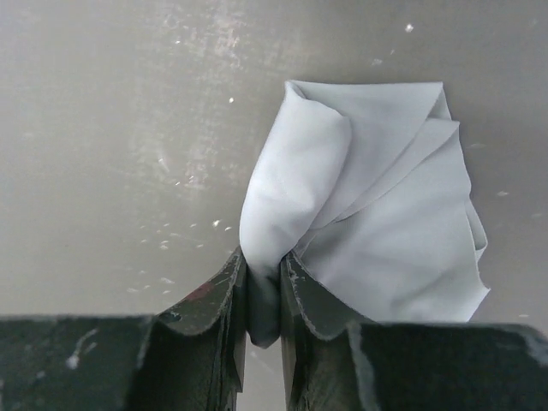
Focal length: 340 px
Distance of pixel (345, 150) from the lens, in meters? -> ~0.125 meters.
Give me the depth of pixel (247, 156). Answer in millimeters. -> ~144 millimeters.
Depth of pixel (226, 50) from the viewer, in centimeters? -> ~13.2 centimeters.
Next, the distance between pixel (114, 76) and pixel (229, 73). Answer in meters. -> ~0.049 meters.
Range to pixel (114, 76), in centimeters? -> ~13.8 centimeters.
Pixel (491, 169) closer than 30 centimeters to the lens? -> Yes.
